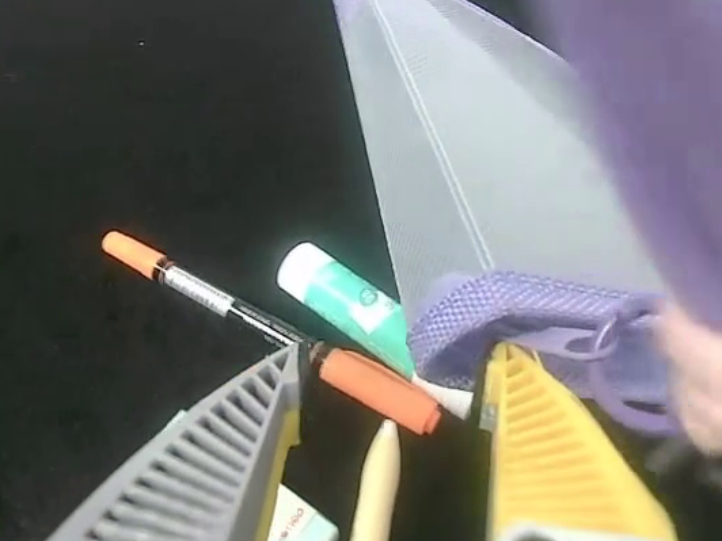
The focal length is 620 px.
How far does the pale pencil-shaped stick at <373, 522> lie from the point of view of this shot?
A: 18.7 cm
B: 9.4 cm
A: 18.7 cm
The green-and-white glue stick at <345, 307> and the spot at pixel <113, 491>: which of them is farther from the lens?
A: the green-and-white glue stick at <345, 307>
B: the spot at pixel <113, 491>
A: the green-and-white glue stick at <345, 307>
Looking at this photo, what's the depth of the white eraser at <296, 533>?
A: 9.2 cm
B: 18.2 cm
B: 18.2 cm
Please estimate how far the green-and-white glue stick at <345, 307> lies from the orange-capped pen at <263, 322>.
A: 3.3 cm
B: 5.4 cm
A: 3.3 cm
Checking: how far is the spot at pixel <59, 141> from my camera right now?
A: 29.7 cm
B: 42.2 cm
A: 29.7 cm
